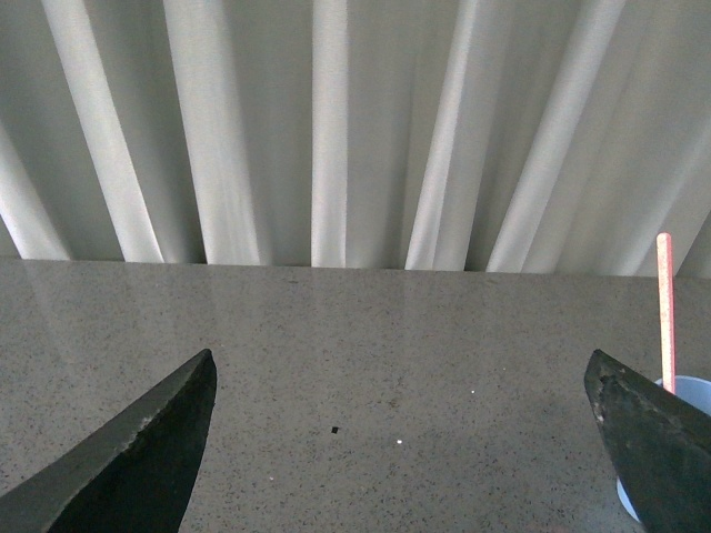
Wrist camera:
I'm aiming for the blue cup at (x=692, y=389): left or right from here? right
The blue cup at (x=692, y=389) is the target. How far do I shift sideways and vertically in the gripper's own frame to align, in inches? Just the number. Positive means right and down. [9.4, 6.5]
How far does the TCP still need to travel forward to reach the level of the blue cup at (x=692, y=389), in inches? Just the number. 6.3
